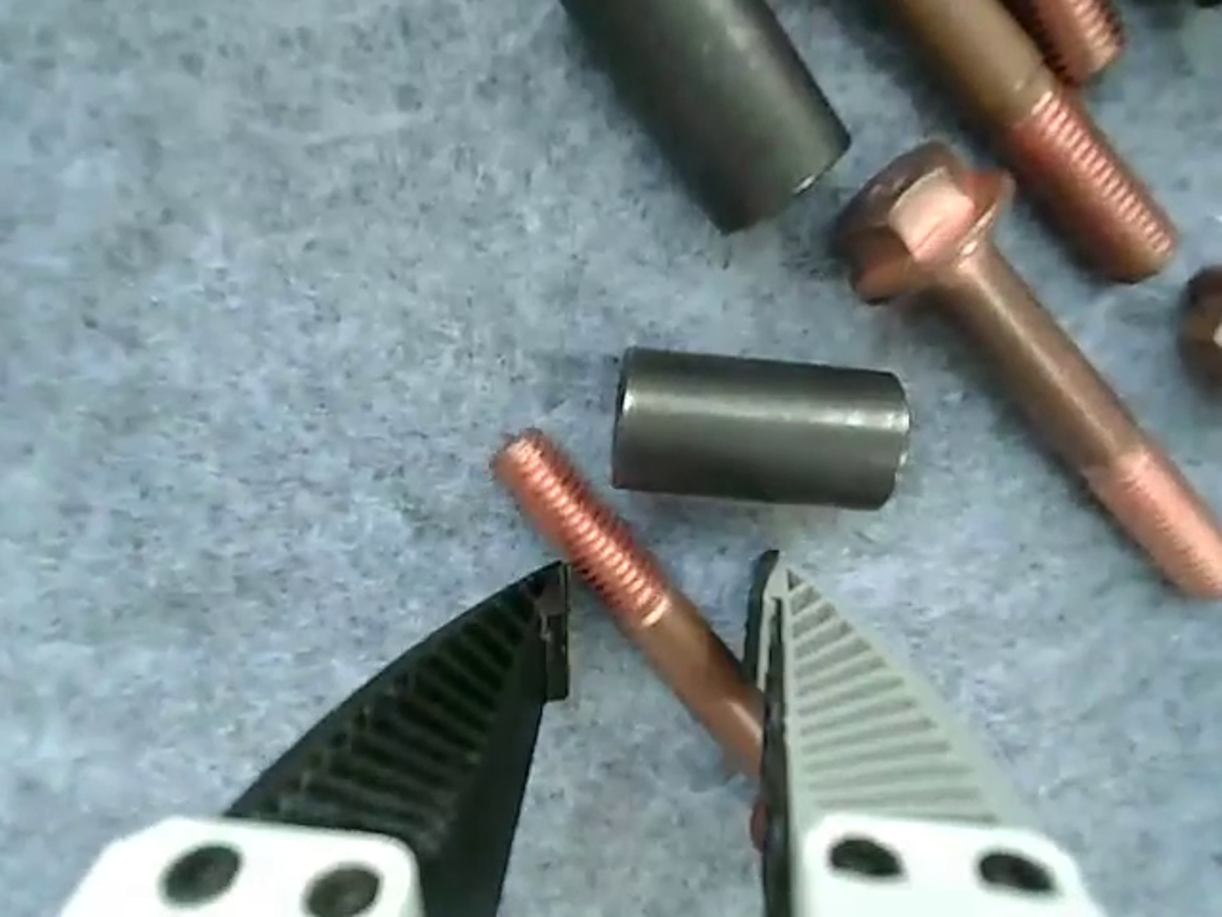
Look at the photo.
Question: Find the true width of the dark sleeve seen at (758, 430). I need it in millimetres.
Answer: 17 mm.

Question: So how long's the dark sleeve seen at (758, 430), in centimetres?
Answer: 3.3 cm.

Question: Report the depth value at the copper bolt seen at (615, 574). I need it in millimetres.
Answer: 104 mm.

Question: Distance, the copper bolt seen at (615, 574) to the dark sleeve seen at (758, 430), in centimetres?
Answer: 2.4 cm.

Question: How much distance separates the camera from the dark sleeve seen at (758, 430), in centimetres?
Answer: 9.8 cm.

